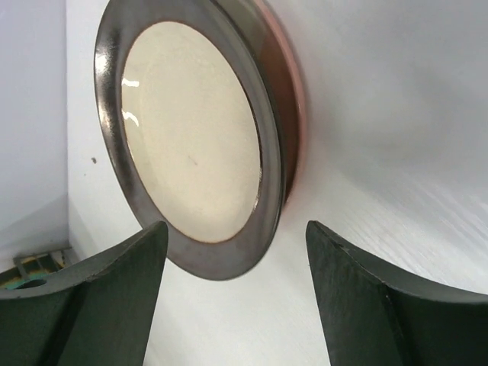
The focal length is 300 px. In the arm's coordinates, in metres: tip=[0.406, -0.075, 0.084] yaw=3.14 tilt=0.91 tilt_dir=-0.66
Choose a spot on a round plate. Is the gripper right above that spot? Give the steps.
Round plate: pixel (191, 130)
Spot straight below the gripper: (280, 205)
Gap right in the picture ≈ -0.098 m
Gap up in the picture ≈ 0.029 m
Picture right, in the arm's axes = (cos(yaw), sin(yaw)) = (cos(3.14), sin(3.14)) = (-1.000, 0.002)
Picture up, in the arm's axes = (-sin(yaw), cos(yaw)) = (-0.002, -1.000)
Move = gap right × picture right + gap up × picture up = -0.098 × (-1.000, 0.002) + 0.029 × (-0.002, -1.000) = (0.098, -0.029) m
New position = tip + move = (0.406, -0.075) + (0.098, -0.029) = (0.504, -0.104) m
Distance to move = √(0.098² + (-0.029)²) = 0.102 m
Lined up (within 0.02 m)? 0.102 ≥ 0.02, so no
